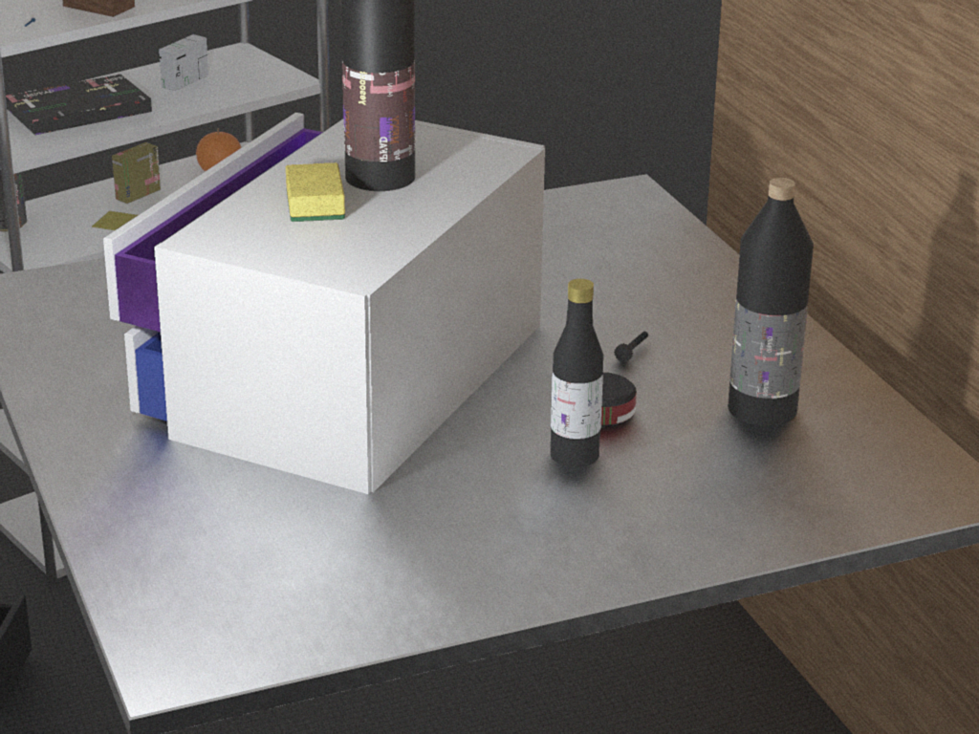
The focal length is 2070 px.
[request] What depth would a depth sensor at the camera report for the surface at column 770, row 368, in centimeters? Just the number.
[reply] 254
[request] Give the 3D distance separating the surface at column 968, row 572 and the bottle @ column 576, row 382. Report lengths in centimeters. Just the number.
[reply] 71
[request] How far is the bolt @ column 627, row 350 from me, looking through this camera, in centimeters? Just the number.
[reply] 271
[request] how far is the sponge @ column 315, row 192 from the surface at column 472, row 354 in real life
Report lengths in centimeters. Just the number.
[reply] 30
[request] Could you check if the sponge @ column 315, row 192 is closer to the camera than 400cm? Yes or no?
[reply] Yes.
[request] Give me the depth of the bottle @ column 576, row 382. Report lengths in centimeters. Just the number.
[reply] 243
[request] Estimate how far the bolt @ column 627, row 350 lies from the surface at column 961, row 291 in the physical scene. Report lengths in centimeters. Just the number.
[reply] 44
